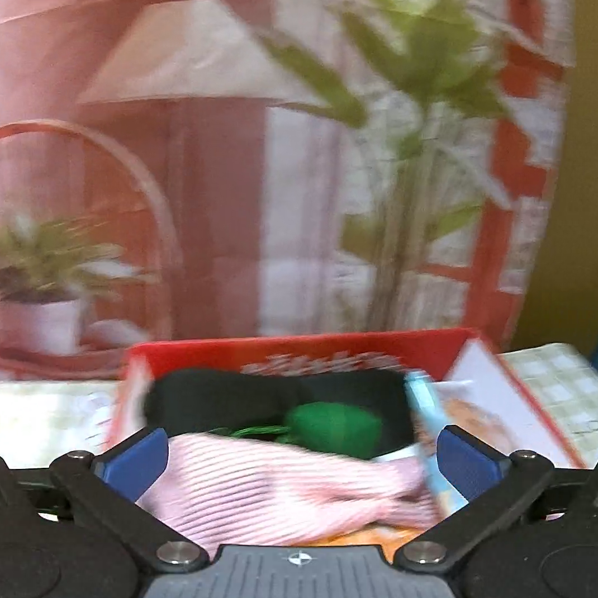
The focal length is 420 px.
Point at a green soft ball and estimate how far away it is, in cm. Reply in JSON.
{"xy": [331, 422], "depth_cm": 23.0}
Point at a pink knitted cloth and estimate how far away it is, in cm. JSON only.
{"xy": [285, 494], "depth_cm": 20.3}
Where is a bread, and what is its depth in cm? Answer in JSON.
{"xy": [470, 416], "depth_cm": 30.4}
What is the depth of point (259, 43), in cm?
38.2
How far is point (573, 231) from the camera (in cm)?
51.6
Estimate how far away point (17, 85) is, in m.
0.369
